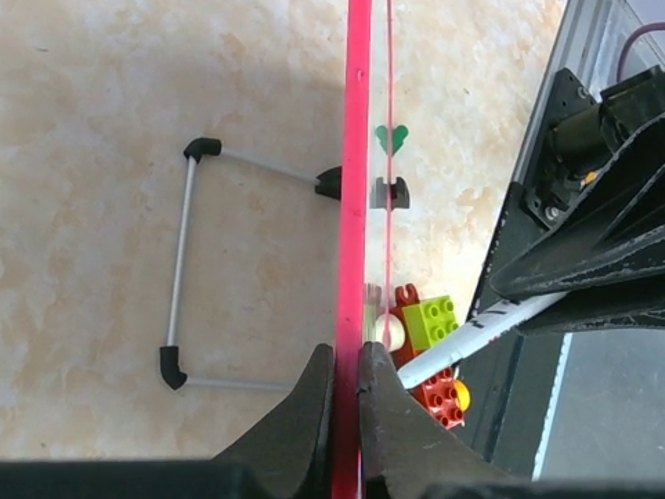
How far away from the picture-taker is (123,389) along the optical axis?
33.2 cm

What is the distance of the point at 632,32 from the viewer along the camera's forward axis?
2.599 feet

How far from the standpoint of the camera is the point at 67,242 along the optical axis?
0.331 meters

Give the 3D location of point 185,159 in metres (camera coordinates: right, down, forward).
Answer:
(-0.092, -0.056, 0.383)

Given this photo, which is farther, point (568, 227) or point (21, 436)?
point (21, 436)

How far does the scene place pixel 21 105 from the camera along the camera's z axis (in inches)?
13.12

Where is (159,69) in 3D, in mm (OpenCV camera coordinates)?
(-109, -113, 386)

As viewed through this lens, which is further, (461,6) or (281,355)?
(461,6)

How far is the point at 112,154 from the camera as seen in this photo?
357mm

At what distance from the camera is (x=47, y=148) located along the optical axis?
33.7 cm

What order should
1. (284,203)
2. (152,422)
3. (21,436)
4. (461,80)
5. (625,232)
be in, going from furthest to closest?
(461,80) > (284,203) > (152,422) > (21,436) > (625,232)

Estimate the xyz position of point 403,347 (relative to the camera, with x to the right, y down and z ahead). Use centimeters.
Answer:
(5.2, 7.2, 43.2)

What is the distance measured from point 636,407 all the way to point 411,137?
38.4 cm

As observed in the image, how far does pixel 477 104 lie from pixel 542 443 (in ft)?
1.046

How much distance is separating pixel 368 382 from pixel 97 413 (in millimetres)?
256

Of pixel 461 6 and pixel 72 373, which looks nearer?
pixel 72 373

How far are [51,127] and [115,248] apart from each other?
0.075m

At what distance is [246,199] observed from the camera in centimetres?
40.2

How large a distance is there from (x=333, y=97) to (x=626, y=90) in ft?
0.854

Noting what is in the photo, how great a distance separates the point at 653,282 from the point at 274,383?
0.260 m

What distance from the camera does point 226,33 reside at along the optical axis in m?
0.421

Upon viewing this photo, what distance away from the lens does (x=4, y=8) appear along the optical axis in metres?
0.340

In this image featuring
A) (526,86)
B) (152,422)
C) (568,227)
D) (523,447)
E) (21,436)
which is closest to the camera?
(568,227)
